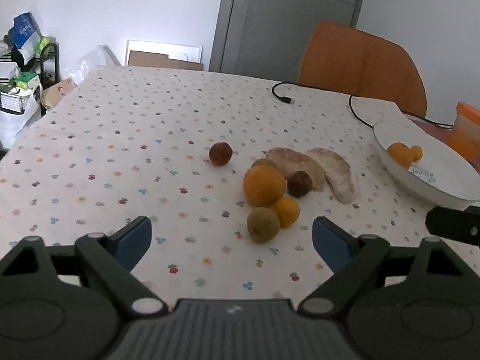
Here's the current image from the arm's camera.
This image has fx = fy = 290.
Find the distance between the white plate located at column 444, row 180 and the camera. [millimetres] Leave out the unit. 364
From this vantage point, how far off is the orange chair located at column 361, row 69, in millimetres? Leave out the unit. 807
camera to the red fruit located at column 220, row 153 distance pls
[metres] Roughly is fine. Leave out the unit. 0.29
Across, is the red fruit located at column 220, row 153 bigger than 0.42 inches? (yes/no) yes
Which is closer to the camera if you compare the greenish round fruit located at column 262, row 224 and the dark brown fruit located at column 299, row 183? greenish round fruit
